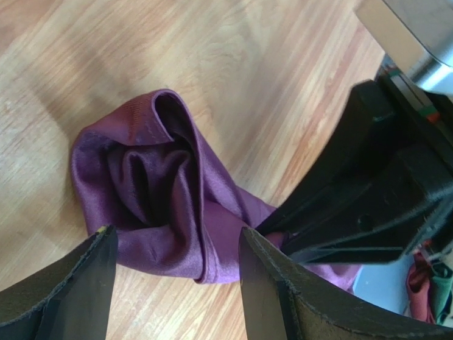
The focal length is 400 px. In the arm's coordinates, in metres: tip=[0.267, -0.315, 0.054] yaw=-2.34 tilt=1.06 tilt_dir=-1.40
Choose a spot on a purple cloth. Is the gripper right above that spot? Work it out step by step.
Purple cloth: pixel (156, 188)
Spot straight below the gripper: (129, 228)
Offset right in the picture ≈ 0.019 m
Offset up in the picture ≈ 0.015 m
Picture right, in the arm's axes = (cos(yaw), sin(yaw)) = (cos(-2.34), sin(-2.34)) = (-0.696, -0.718)
Picture up, in the arm's axes = (-sin(yaw), cos(yaw)) = (0.718, -0.696)
Move = offset right · picture right + offset up · picture up = 0.019 · (-0.696, -0.718) + 0.015 · (0.718, -0.696) = (-0.002, -0.024) m
Goal = tip + move = (0.267, -0.315) + (-0.002, -0.024) = (0.265, -0.339) m
Length of the move = √((-0.002)² + (-0.024)²) = 0.024 m
Lined up (within 0.02 m)? 0.024 ≥ 0.02, so no
